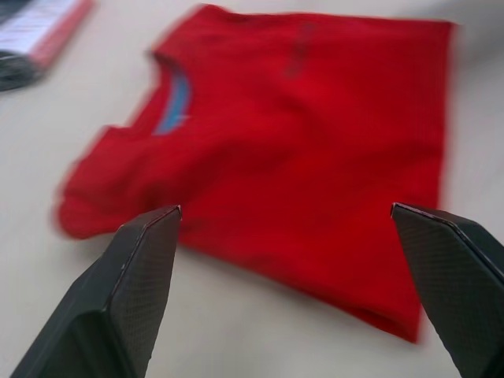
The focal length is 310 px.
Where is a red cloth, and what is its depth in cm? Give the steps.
Position in the image: (313, 126)
Opposite edges: (105, 132), (439, 183)
Apparent size = sqrt((439 - 105)**2 + (183 - 132)**2) = 338 px
True size ~ 20.6 cm
Distance = focal length * true size / apparent size = 310 * 20.6 / 338 = 18.9 cm
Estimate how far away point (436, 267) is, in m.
0.077
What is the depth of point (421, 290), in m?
0.085
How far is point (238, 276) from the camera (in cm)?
15.6
